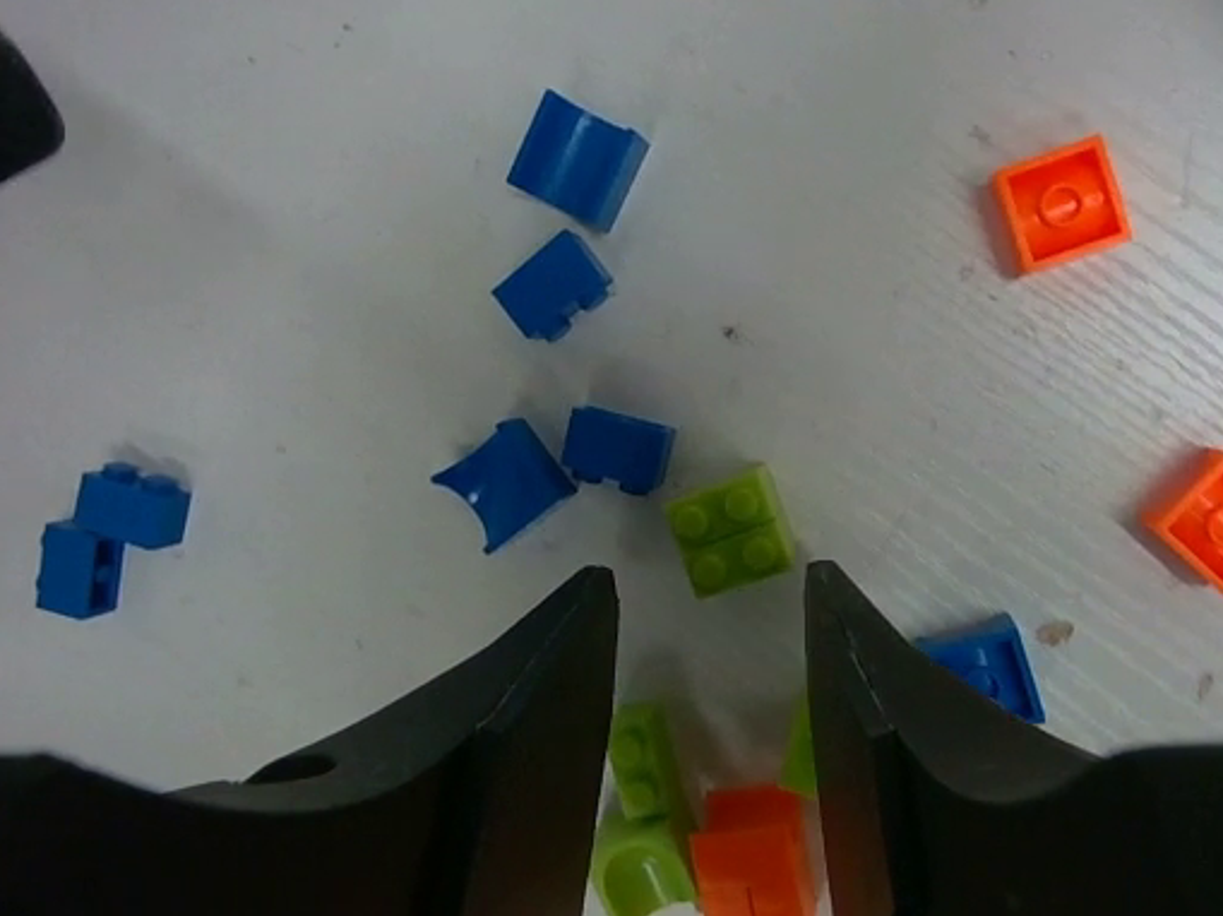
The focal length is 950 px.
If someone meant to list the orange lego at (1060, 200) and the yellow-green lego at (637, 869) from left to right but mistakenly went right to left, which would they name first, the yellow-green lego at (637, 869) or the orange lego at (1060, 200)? the orange lego
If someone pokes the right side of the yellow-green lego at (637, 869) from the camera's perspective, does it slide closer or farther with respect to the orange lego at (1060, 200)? farther
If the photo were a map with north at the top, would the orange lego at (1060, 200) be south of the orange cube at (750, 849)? no
